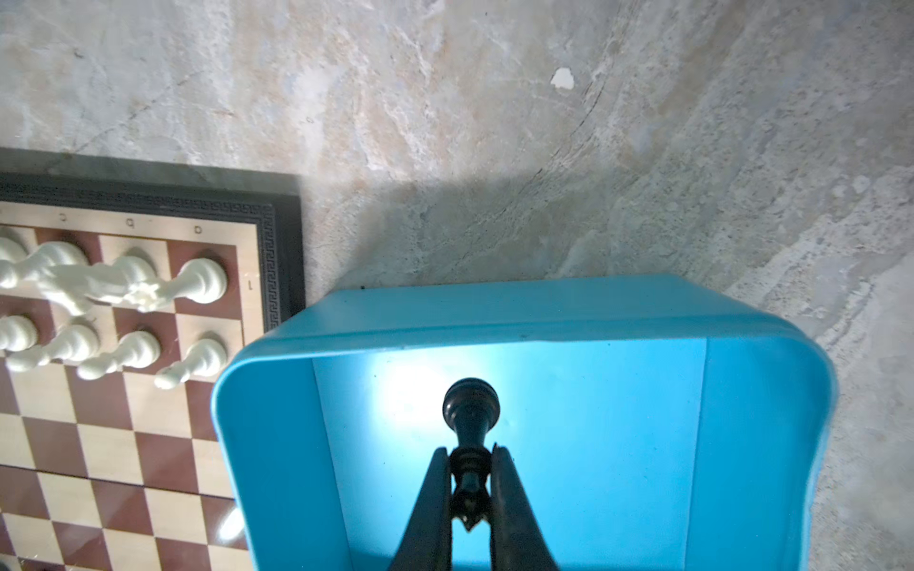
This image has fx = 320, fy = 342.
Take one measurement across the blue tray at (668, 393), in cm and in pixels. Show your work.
Actual span ≈ 17.7 cm
Edges: (215, 423), (828, 423)
Apparent span = 828 - 215 = 613 px
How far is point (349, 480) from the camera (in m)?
0.173
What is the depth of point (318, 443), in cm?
15.7
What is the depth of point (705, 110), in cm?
12.4
